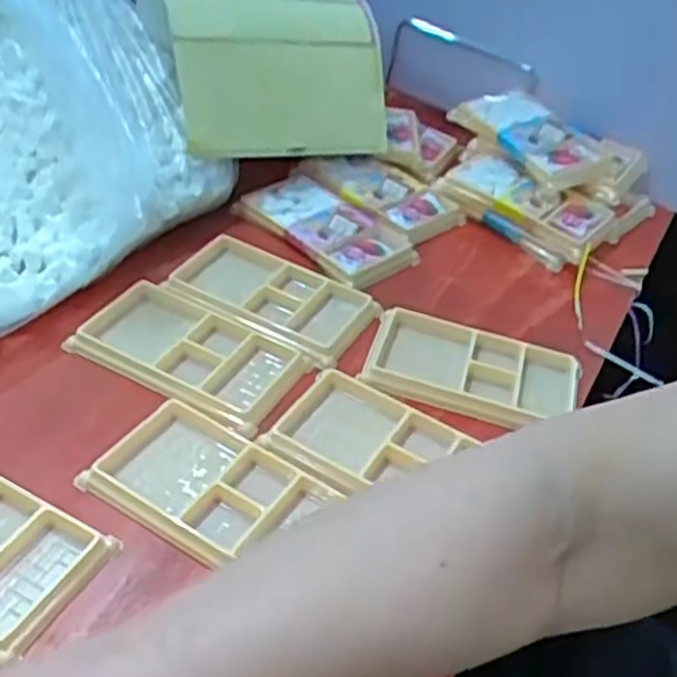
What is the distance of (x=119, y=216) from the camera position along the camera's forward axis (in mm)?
552

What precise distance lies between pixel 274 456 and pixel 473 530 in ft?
0.574

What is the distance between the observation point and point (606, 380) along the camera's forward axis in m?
0.607

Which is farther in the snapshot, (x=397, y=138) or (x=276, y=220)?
(x=397, y=138)

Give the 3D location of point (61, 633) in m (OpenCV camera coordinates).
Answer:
(-0.127, 0.135, 0.355)

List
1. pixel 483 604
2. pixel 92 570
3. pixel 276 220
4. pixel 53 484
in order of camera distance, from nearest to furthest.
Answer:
pixel 483 604, pixel 92 570, pixel 53 484, pixel 276 220

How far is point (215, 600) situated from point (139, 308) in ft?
1.056

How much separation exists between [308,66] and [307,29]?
0.042 meters

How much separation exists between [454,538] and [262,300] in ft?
0.991

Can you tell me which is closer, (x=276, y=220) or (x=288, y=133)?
(x=276, y=220)

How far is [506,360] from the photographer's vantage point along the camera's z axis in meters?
0.556

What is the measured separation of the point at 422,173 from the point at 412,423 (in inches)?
11.78

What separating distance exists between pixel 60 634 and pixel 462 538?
196 millimetres

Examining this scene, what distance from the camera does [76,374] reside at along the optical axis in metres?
0.491

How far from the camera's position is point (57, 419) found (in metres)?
0.467

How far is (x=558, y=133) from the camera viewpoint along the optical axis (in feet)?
2.307

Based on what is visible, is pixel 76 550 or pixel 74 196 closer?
pixel 76 550

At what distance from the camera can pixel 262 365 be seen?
510 mm

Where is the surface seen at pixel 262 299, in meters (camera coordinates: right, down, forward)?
(-0.053, -0.027, 0.555)

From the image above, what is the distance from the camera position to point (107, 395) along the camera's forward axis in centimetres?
48.3

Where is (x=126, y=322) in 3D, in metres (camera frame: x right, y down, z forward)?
(-0.147, -0.011, 0.549)

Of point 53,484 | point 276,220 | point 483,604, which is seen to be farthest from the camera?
point 276,220

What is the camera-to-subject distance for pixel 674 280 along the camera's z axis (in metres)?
1.185
